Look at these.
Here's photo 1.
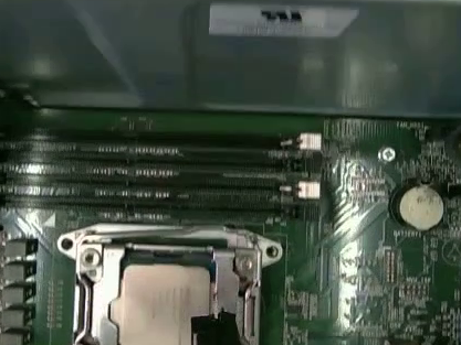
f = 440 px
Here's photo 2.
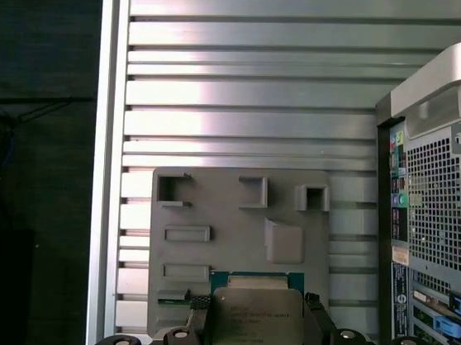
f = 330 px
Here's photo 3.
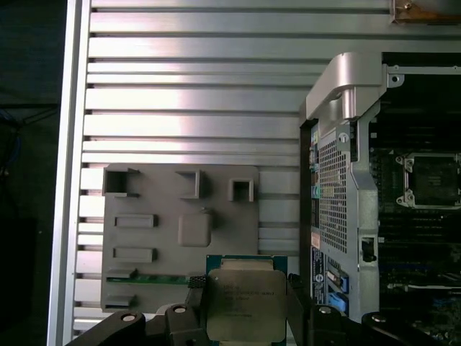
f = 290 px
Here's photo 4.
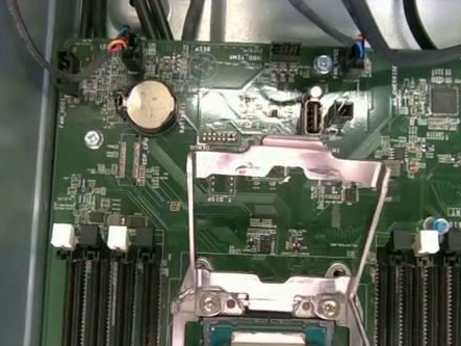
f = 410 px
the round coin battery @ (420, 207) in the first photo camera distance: 205 mm.
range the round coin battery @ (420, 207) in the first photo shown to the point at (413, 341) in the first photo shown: 61 mm.
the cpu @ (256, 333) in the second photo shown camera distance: 149 mm.
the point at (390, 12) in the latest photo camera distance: 194 mm.
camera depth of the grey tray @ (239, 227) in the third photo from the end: 398 mm.
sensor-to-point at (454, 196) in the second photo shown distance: 267 mm.
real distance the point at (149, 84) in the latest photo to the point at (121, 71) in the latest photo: 16 mm.
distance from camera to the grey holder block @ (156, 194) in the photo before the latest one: 405 mm.
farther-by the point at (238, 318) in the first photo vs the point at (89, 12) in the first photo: 103 mm.
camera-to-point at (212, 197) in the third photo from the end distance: 403 mm.
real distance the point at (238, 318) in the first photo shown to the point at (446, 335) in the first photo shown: 97 mm.
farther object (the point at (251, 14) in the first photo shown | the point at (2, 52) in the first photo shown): The point at (2, 52) in the first photo shown.
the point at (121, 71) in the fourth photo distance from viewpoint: 178 mm.
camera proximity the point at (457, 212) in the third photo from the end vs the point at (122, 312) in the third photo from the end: The point at (457, 212) in the third photo from the end.
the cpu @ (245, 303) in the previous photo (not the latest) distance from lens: 151 mm.
